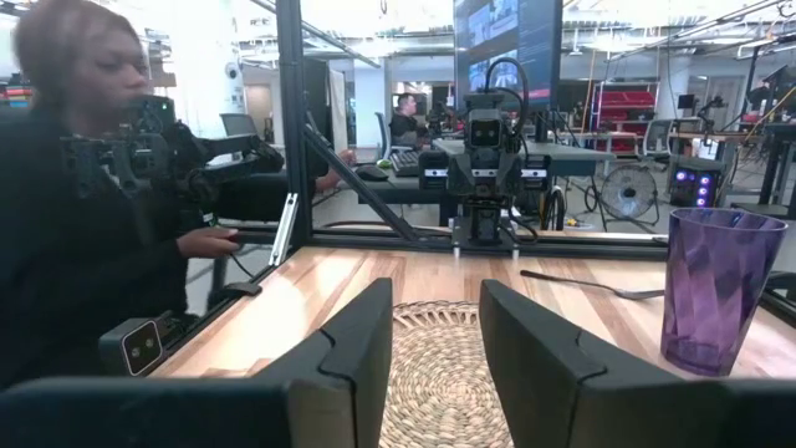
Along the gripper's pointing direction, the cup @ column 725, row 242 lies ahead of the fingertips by 0.232 m.
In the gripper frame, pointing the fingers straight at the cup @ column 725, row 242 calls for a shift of 0.279 m right and 0.081 m down.
